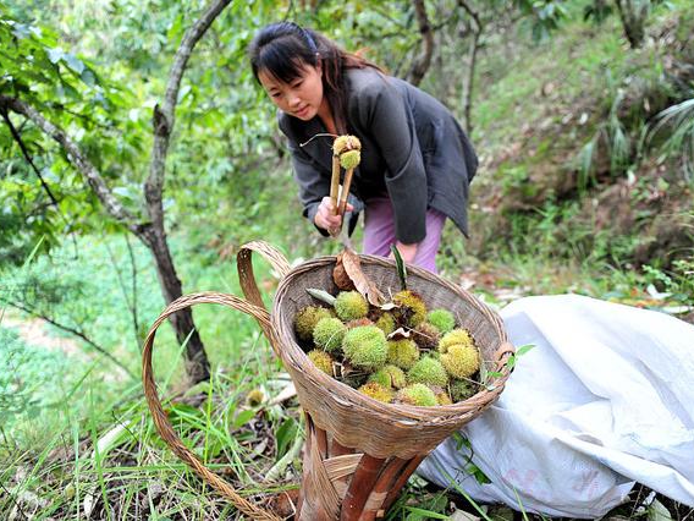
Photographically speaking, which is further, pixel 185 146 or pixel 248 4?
pixel 185 146

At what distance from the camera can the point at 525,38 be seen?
5.83 meters

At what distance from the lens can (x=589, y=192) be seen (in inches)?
144

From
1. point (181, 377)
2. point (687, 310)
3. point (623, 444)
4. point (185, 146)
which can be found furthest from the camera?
point (185, 146)

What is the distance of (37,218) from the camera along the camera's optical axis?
84.1 inches

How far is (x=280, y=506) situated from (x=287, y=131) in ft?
4.08

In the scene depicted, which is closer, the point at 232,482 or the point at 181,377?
the point at 232,482

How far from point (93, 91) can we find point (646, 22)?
4.45 metres

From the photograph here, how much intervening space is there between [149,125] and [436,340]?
2285 millimetres

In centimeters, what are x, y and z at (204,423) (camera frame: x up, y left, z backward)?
(-56, 49, -173)

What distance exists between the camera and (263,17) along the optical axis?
2877 millimetres

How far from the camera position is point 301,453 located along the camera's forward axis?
1.67m

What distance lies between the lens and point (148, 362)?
1286 millimetres

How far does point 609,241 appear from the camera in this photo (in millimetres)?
3263

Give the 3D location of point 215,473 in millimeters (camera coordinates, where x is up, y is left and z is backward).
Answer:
(-624, 384, -1465)

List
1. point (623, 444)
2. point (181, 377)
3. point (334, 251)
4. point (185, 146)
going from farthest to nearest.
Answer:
1. point (185, 146)
2. point (334, 251)
3. point (181, 377)
4. point (623, 444)

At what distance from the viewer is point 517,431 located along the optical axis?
130 cm

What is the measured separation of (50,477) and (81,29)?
11.9ft

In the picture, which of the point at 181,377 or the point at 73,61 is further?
the point at 181,377

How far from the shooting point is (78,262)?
13.7 feet

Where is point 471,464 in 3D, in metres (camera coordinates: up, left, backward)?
(-0.57, -0.35, -1.40)

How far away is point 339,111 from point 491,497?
4.17 ft

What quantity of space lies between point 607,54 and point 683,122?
1393mm
